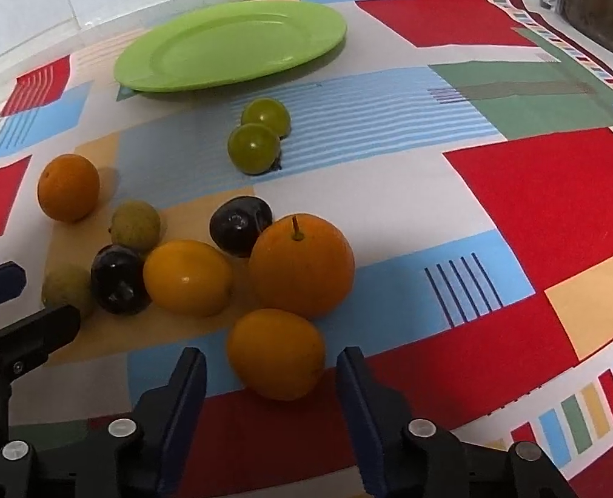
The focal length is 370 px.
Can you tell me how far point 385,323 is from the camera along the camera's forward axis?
0.147 meters

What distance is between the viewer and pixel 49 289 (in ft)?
0.451

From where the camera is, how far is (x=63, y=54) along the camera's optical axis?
34.8cm

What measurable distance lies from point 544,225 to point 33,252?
0.958ft

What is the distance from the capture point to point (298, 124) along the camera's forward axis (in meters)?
0.229

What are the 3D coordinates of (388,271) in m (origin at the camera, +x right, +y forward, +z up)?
(0.036, 0.161, -0.010)

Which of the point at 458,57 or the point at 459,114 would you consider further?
the point at 458,57

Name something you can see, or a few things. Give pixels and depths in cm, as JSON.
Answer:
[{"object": "big stemmed orange", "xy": [302, 264], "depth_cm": 12.8}, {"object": "lime-green plate", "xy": [233, 46], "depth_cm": 31.3}, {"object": "lone orange", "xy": [69, 187], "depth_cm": 17.3}, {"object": "yellow-orange fruit", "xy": [188, 278], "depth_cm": 13.5}, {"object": "patchwork cloth", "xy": [563, 191], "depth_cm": 18.6}, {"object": "small orange", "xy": [276, 353], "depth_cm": 11.4}]

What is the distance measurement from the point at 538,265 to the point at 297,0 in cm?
35.6

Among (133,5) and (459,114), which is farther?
(133,5)

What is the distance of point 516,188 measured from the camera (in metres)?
0.188

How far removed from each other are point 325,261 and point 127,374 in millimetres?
94

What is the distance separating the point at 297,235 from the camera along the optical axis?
131 millimetres

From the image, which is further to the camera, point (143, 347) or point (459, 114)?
point (459, 114)

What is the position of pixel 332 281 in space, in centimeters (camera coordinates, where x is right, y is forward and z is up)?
(0.9, 13.1, -1.1)

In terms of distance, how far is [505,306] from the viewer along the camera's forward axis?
0.147 m

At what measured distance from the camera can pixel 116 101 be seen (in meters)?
0.280

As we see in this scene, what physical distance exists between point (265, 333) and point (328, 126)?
6.05 inches
